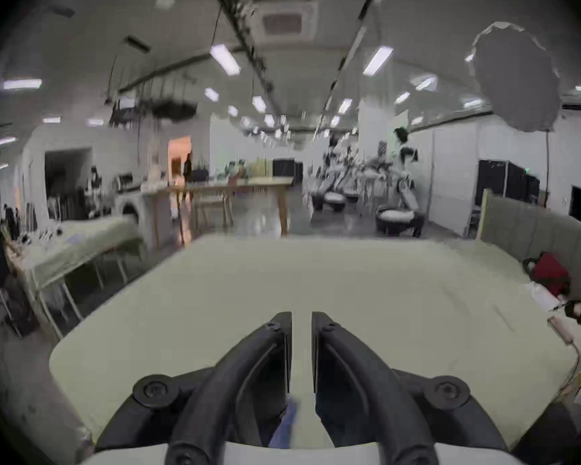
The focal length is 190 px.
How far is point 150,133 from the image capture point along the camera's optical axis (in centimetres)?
545.4

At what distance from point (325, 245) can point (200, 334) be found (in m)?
0.758

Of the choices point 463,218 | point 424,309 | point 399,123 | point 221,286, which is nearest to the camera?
point 424,309

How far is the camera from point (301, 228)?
3.057 meters

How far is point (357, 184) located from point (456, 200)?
2.769m

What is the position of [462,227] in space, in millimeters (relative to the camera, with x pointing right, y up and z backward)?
(2589, 73, -2126)

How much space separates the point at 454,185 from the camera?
2219mm

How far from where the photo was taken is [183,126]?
19.061 feet

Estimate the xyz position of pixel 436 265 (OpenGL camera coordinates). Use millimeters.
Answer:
(673, -157, -718)

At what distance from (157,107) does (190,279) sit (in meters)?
6.639

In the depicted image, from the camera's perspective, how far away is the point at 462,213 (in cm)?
210.8

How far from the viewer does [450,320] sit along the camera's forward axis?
0.396 meters

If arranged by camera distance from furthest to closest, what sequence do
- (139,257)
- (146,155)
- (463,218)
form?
(146,155) → (463,218) → (139,257)

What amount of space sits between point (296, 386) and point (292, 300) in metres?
0.302

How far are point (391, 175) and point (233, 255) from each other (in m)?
2.375

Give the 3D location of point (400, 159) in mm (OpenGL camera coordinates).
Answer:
(1465, 989, -2182)

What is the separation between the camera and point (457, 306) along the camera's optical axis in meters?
0.442

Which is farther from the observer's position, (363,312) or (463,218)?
(463,218)

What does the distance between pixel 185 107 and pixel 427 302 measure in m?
7.658

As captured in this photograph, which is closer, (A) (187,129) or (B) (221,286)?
(B) (221,286)

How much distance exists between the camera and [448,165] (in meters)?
2.290

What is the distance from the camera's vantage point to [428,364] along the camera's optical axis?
29.1 centimetres

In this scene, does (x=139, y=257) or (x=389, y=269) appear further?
(x=139, y=257)
